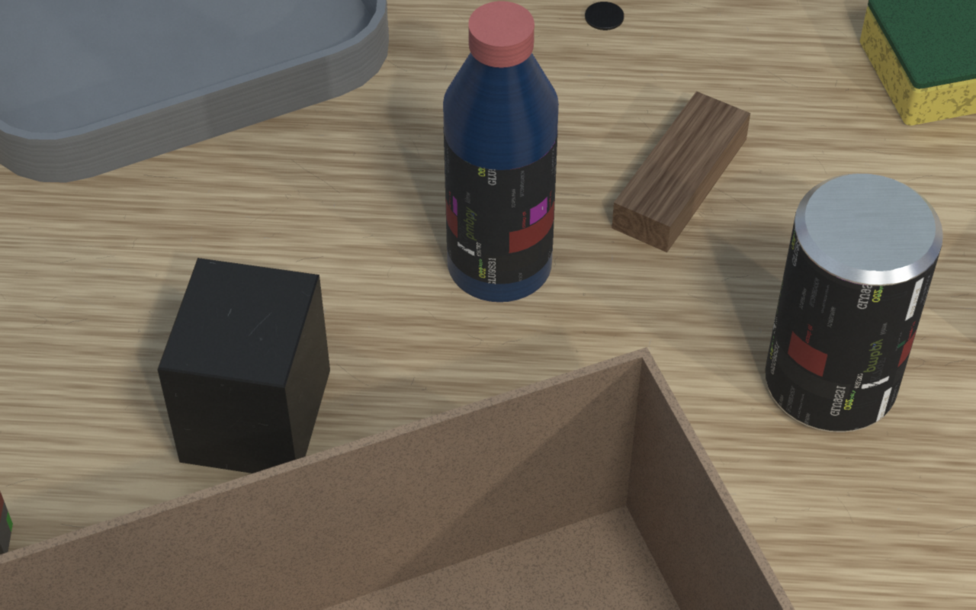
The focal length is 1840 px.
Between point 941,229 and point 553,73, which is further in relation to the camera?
point 553,73

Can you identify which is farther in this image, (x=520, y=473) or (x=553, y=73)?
(x=553, y=73)

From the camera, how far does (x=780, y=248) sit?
97.2 cm

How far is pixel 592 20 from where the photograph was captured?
1.079 metres

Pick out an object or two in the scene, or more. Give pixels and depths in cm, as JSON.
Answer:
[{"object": "bottle", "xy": [500, 159], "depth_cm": 86.5}, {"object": "coin", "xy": [604, 15], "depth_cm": 108.1}]

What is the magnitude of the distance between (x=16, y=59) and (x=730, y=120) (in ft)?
1.344

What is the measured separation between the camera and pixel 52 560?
2.383 feet

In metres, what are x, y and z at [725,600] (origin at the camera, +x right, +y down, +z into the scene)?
(0.099, 0.123, 0.767)

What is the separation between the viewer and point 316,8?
3.555ft

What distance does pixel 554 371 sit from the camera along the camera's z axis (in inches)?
36.28

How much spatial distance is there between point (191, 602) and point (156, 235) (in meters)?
0.255

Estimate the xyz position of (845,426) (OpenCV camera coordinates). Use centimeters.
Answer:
(17.3, 5.9, 89.0)

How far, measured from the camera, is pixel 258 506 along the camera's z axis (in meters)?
0.753

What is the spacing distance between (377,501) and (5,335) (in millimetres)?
259

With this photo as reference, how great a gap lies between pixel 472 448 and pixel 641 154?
11.39 inches

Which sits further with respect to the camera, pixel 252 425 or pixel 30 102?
pixel 30 102

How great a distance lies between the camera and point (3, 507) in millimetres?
848

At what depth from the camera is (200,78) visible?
3.435ft
